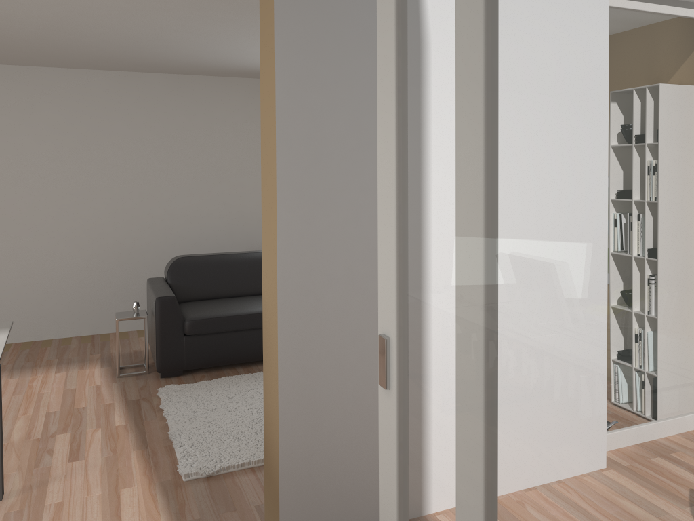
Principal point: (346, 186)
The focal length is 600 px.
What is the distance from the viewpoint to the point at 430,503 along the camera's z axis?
1.61 meters

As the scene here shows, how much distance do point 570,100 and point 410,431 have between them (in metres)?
1.07

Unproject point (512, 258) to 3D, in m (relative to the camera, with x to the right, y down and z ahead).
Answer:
(0.35, 0.15, 1.27)

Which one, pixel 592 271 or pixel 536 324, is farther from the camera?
pixel 536 324

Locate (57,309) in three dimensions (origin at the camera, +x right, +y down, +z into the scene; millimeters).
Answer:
(-2819, 1196, 5804)

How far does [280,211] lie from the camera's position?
2.50 m

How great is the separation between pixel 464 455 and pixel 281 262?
125cm

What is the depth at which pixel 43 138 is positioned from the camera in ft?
18.8

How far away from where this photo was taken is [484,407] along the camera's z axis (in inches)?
53.8

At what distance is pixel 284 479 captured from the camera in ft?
8.33

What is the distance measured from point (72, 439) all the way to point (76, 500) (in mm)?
749

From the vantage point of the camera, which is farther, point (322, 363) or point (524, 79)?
point (322, 363)

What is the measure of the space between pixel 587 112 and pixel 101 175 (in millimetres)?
5648

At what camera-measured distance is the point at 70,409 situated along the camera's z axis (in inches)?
161

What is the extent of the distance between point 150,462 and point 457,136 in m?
2.85

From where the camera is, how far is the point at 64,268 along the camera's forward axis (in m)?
5.82

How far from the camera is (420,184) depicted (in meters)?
1.63

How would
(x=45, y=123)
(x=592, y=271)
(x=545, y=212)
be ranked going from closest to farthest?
(x=592, y=271), (x=545, y=212), (x=45, y=123)

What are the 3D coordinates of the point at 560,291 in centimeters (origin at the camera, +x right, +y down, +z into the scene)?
(41, 20, 114)

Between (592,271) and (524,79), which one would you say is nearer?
(592,271)

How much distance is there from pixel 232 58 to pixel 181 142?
52.7 inches

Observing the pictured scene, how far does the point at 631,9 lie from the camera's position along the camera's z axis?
0.97 meters

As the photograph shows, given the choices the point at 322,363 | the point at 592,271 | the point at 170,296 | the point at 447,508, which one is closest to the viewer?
the point at 592,271
